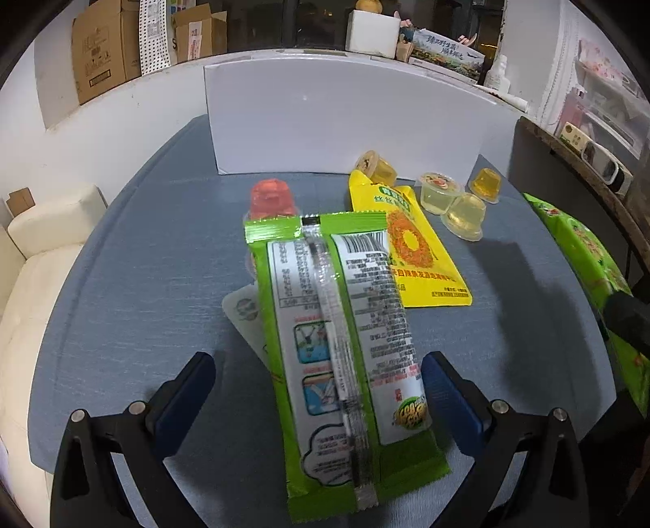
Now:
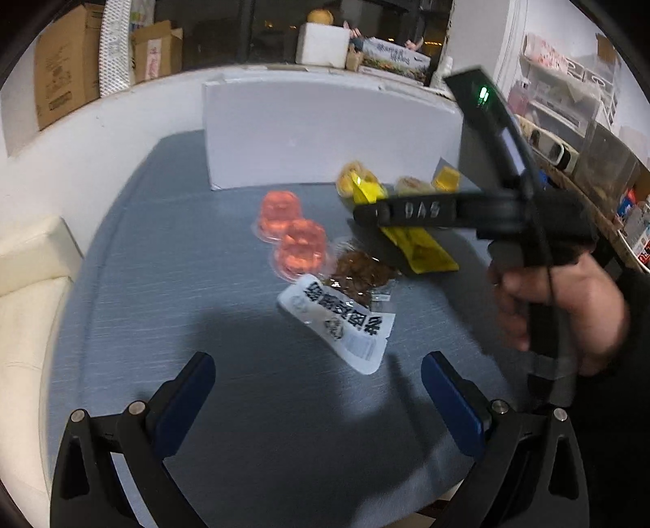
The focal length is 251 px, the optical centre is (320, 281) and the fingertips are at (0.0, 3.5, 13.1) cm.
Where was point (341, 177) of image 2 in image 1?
[355, 168]
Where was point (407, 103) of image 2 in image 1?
[439, 88]
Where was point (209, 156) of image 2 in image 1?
[212, 138]
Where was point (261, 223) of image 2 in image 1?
[250, 212]
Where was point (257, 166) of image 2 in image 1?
[264, 151]
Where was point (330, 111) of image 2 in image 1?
[343, 95]
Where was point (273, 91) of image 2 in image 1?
[284, 71]
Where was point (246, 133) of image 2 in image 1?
[250, 116]
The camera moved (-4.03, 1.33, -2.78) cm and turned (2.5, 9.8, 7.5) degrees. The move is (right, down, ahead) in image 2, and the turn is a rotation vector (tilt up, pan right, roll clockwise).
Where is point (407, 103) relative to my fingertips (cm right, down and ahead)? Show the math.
In image 1: (439, 88)
Lens distortion: large, but it has little effect on this depth
Corrected for the turn = (439, 88) rotated by (-2.5, -9.8, -7.5) degrees = (365, 105)
Shift in x = 365 − 407 = -42 px
Pixels from centre = 365 − 320 = 45 px
Depth = (focal length × move right − pixels from centre × move ahead) ÷ shift = (251 × (-4.03) − 45 × (-2.78)) ÷ (-42) = (-1011.53 − (-125.1)) ÷ (-42) = -886.43 ÷ (-42) = 21.1 cm
Right of the camera ≈ 9.5 cm
Down from the camera ≈ -19.5 cm
Offset = (right, down, depth) − fingertips = (9.5, -19.5, 21.1) − (0.0, 3.5, 13.1) = (9.5, -23.0, 8.0) cm
Would closing now pinch that exact spot? no
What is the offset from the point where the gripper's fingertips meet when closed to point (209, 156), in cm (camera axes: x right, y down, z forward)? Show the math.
In image 1: (212, 138)
Lens distortion: too large to triangulate
Estimated depth ≈ 20.9 cm
Right of the camera ≈ -11.1 cm
Down from the camera ≈ -12.5 cm
Offset = (right, down, depth) − fingertips = (-11.1, -12.5, 20.9) − (0.0, 3.5, 13.1) = (-11.1, -16.0, 7.8) cm
Would closing now pinch that exact spot? no
